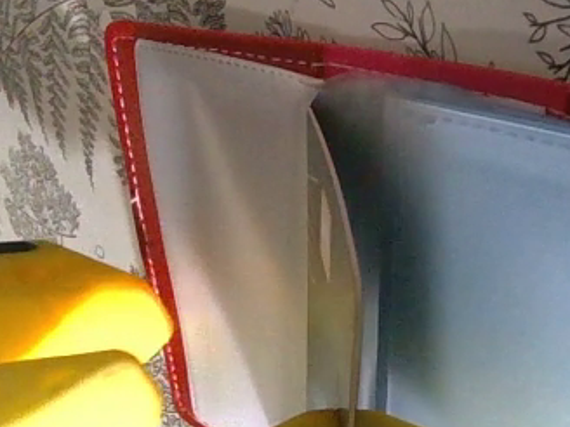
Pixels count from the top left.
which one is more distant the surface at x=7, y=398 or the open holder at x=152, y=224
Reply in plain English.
Of the pair the surface at x=7, y=398 and the open holder at x=152, y=224, the one farther out is the open holder at x=152, y=224.
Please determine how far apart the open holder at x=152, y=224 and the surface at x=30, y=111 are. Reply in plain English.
In the real scene, the open holder at x=152, y=224 and the surface at x=30, y=111 are separated by 85 millimeters, point to point.
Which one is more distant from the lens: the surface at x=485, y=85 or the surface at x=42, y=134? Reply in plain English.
Between the surface at x=485, y=85 and the surface at x=42, y=134, the one lying at greater depth is the surface at x=42, y=134.
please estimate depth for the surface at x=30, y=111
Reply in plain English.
The surface at x=30, y=111 lies at roughly 224 millimeters from the camera.
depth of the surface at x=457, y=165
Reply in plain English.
Looking through the camera, the surface at x=457, y=165 is about 86 millimeters away.
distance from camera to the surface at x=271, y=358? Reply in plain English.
The surface at x=271, y=358 sits 142 millimeters from the camera.
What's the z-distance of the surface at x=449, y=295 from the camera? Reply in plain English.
The surface at x=449, y=295 is at a depth of 94 millimeters.
